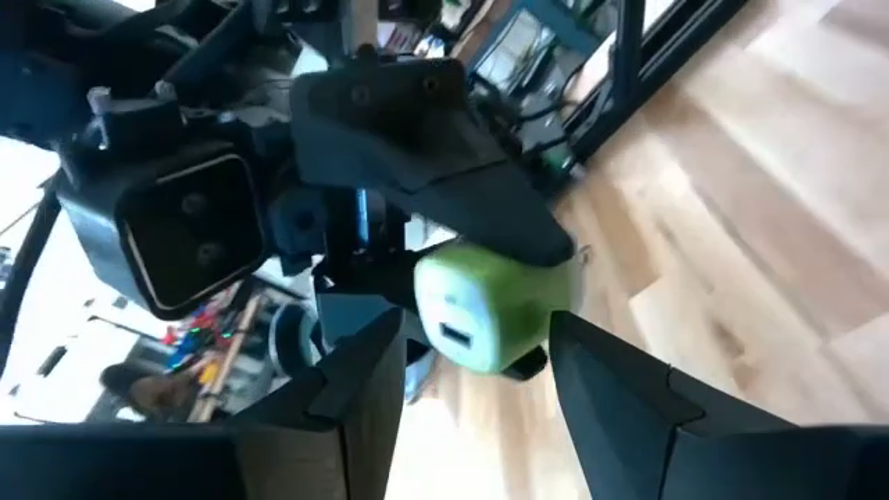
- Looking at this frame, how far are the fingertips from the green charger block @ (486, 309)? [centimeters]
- 0.7 cm in a straight line.
